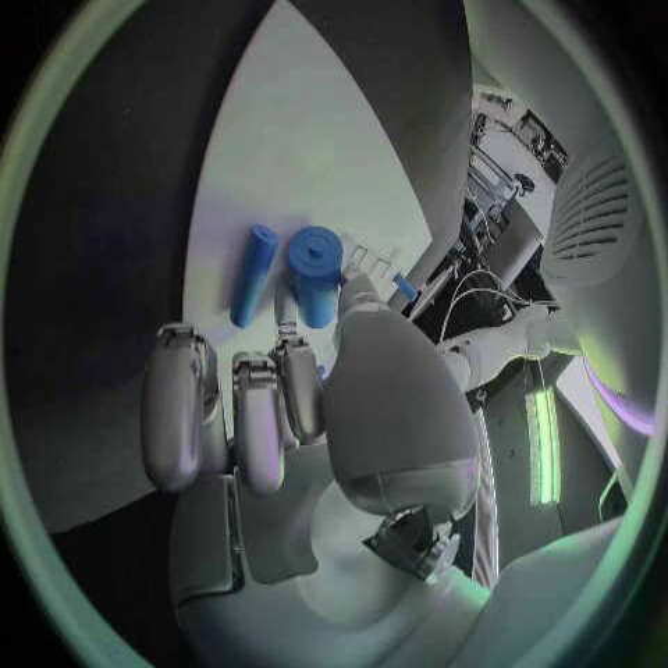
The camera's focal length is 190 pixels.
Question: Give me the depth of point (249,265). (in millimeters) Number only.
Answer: 84

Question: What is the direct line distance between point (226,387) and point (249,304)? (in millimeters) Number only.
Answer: 111

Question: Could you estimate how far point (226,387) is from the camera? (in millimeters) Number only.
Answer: 169

